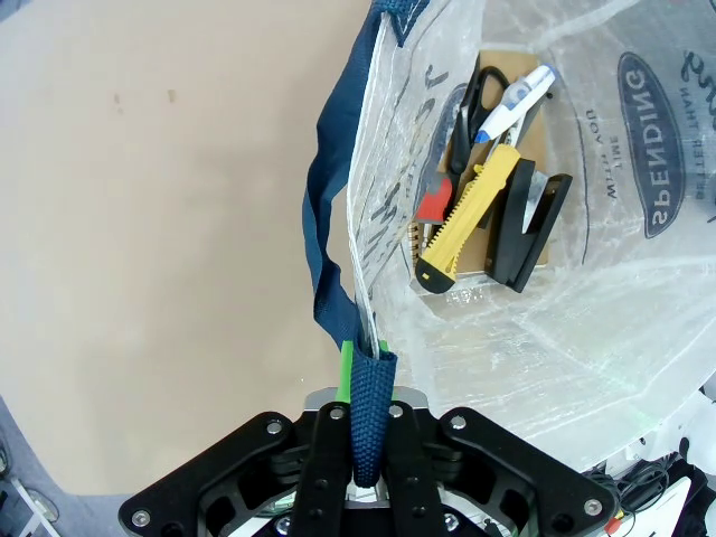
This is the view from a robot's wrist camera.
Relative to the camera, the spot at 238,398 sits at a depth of 39.2 cm.
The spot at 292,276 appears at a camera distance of 36.7 cm.
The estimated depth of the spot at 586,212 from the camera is 33.1 cm.
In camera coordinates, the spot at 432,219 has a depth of 33.6 cm.
